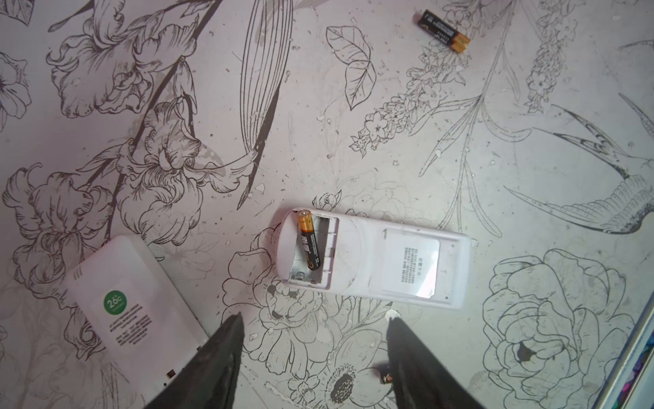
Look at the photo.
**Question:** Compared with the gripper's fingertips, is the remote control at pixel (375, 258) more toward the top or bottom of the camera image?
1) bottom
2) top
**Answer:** 2)

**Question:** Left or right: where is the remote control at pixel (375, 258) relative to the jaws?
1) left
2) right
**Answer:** 2)

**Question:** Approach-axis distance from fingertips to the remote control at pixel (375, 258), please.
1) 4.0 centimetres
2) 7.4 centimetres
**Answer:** 2)

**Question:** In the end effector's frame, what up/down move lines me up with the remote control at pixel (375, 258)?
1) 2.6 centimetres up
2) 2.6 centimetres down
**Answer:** 2)

